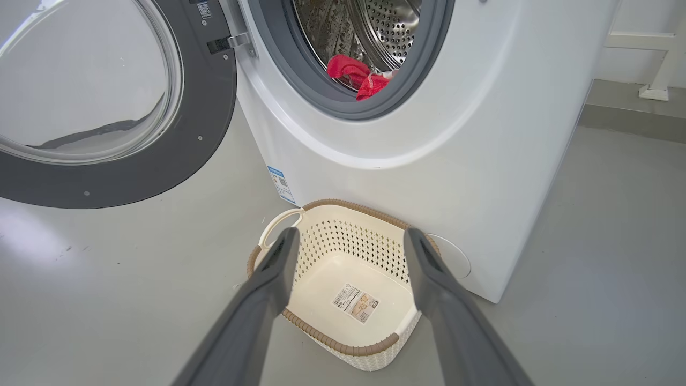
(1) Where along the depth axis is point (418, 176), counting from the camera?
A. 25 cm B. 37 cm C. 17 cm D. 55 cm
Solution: B.
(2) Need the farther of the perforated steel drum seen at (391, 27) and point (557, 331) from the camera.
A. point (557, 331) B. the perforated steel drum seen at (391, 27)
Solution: B.
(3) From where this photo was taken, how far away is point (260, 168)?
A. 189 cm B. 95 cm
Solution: B.
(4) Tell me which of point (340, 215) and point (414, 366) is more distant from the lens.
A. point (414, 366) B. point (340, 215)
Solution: B.
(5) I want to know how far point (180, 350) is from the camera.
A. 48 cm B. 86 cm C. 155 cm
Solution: A.
